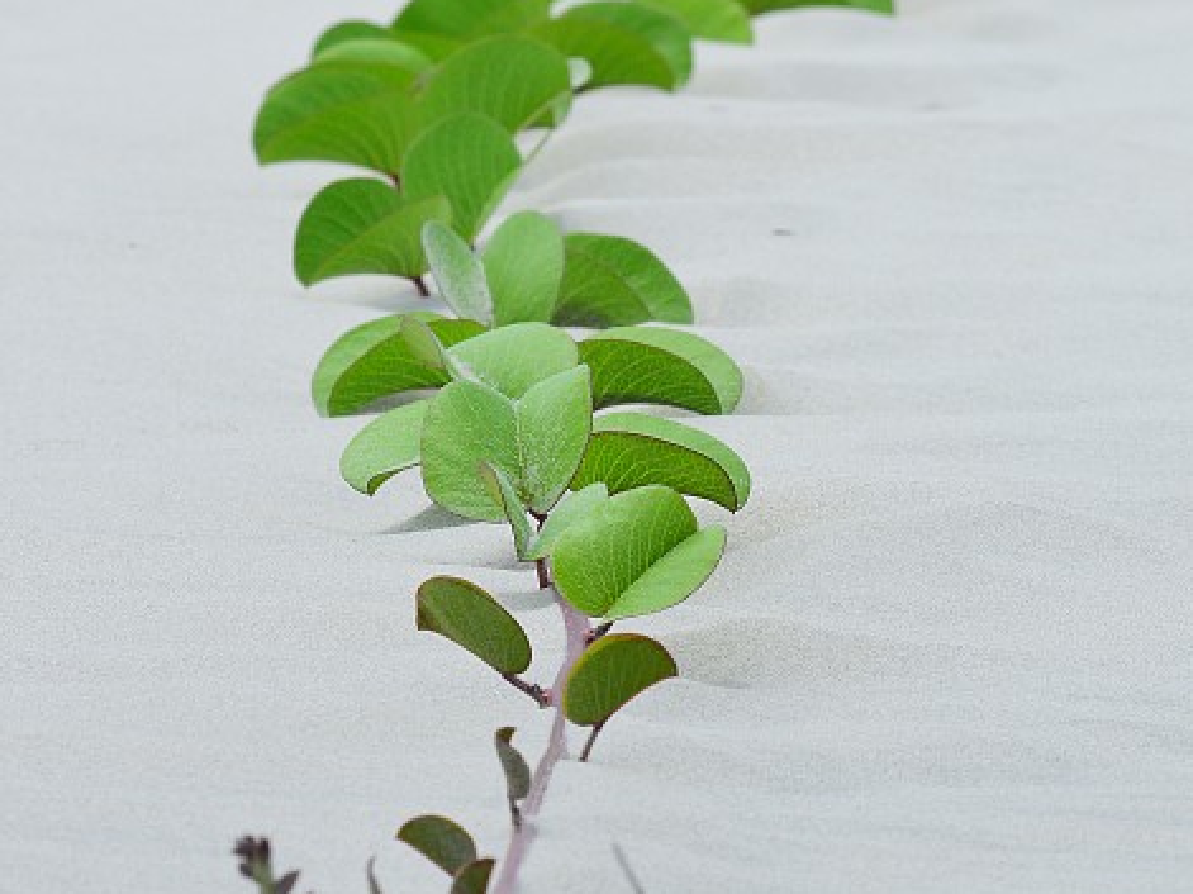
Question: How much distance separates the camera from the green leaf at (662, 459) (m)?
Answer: Approx. 1.32 metres.

